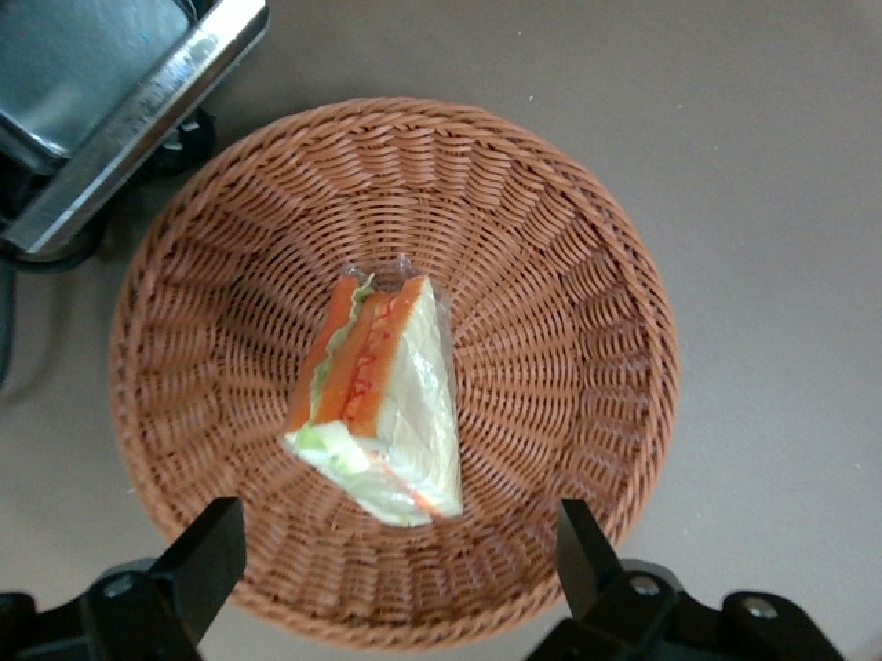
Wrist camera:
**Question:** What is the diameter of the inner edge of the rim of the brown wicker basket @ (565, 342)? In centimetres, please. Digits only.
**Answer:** 27

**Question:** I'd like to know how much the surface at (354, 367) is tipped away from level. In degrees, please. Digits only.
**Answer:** 66

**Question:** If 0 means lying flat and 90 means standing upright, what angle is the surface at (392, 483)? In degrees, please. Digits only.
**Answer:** 51

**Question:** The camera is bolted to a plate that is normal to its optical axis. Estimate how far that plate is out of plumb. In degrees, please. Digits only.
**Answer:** 82

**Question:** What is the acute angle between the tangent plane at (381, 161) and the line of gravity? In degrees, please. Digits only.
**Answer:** 26

